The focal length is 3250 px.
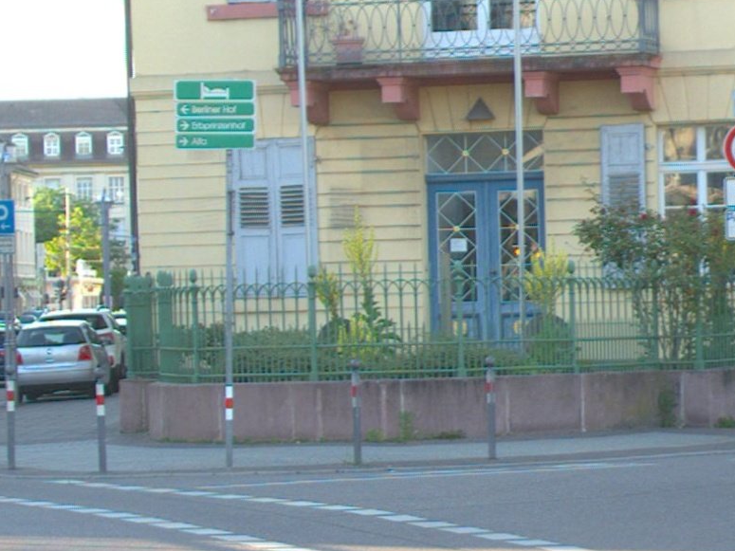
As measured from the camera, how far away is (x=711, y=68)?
40.4 metres

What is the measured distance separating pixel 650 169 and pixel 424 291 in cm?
334

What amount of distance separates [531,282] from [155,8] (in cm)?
626

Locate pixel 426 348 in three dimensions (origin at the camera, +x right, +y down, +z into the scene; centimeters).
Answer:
(70, 87, 3903)

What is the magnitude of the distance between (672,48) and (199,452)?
8.79 meters

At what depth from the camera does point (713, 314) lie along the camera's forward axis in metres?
40.4

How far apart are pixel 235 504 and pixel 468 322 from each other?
45.6ft

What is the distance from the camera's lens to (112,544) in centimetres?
2294

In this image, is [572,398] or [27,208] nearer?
[572,398]

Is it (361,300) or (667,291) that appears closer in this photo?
(667,291)

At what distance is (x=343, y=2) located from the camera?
41.9 metres

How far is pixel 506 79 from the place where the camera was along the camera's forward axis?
4032 cm

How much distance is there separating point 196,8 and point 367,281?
4244 millimetres

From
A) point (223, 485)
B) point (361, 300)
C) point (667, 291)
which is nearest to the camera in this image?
point (223, 485)

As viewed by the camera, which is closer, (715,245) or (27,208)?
(715,245)

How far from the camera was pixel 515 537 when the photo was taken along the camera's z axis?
23.5 m

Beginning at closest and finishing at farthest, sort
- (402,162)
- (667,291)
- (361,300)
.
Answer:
1. (667,291)
2. (361,300)
3. (402,162)

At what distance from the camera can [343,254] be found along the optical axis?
1527 inches

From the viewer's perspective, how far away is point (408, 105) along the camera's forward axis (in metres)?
41.7

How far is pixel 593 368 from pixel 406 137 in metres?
7.10

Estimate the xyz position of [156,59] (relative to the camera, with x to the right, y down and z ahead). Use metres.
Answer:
(-2.78, -2.82, 43.10)

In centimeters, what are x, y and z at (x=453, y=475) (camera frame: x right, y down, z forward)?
(84, 194, 3166)

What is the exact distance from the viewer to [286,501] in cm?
2816
